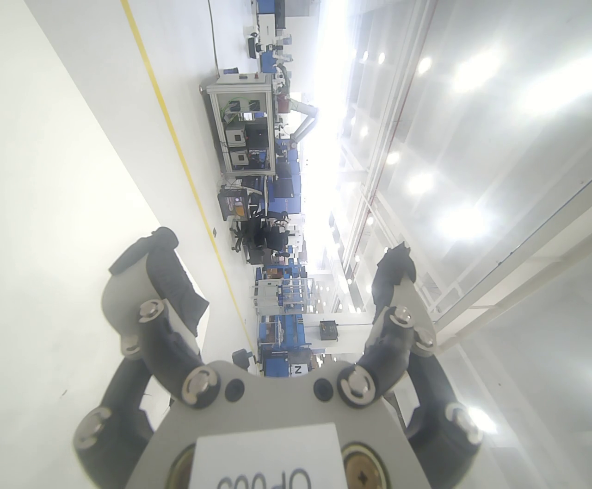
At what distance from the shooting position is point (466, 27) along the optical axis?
3.451m

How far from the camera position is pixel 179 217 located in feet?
6.445

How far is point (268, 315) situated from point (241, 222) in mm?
3047

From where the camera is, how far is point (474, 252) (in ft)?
13.264

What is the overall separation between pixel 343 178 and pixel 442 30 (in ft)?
11.213

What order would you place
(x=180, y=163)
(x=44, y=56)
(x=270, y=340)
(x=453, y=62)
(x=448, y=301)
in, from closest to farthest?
(x=44, y=56), (x=180, y=163), (x=453, y=62), (x=448, y=301), (x=270, y=340)

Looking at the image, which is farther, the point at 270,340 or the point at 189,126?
the point at 270,340

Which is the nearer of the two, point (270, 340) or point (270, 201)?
point (270, 201)

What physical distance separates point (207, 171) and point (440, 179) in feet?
15.283

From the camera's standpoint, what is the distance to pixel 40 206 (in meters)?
0.289

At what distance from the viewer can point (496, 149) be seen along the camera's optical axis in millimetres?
3381

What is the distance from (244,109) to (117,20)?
1654 millimetres

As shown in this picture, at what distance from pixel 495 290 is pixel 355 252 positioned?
12.239 ft

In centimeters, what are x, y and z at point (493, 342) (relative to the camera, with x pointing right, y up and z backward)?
(406.9, -193.8, -401.9)

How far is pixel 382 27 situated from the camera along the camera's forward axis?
4.857 metres

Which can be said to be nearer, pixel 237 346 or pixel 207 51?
pixel 207 51

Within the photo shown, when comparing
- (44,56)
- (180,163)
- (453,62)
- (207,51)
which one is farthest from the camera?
(453,62)

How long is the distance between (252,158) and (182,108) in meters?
1.359

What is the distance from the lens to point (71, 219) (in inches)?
13.08

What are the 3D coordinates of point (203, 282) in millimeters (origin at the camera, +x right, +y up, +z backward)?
(-978, -474, -2486)

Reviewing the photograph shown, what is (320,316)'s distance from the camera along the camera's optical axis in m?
6.342

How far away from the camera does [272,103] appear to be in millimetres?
2757

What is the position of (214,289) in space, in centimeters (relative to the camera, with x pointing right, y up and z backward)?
(-96.8, -64.0, -285.1)
